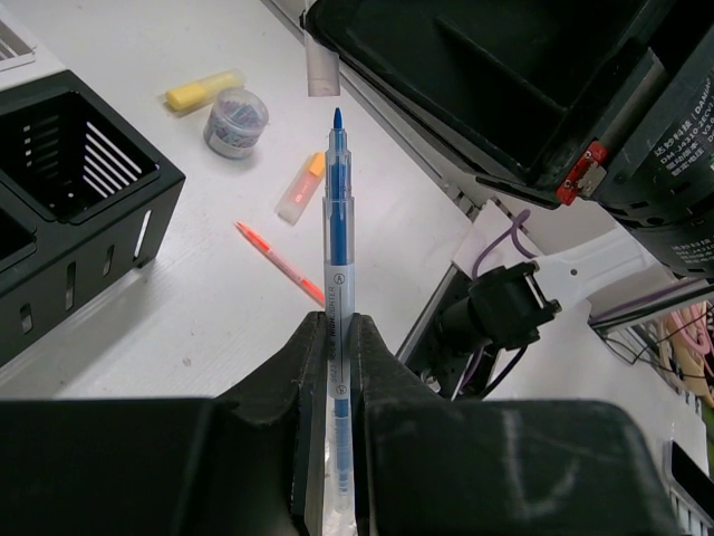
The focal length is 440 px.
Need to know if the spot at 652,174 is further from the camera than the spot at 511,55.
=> Yep.
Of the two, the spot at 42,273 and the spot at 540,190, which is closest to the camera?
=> The spot at 540,190.
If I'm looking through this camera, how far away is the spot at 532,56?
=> 130 millimetres.
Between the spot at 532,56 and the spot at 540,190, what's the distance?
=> 40 millimetres.
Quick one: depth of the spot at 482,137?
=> 129 millimetres.
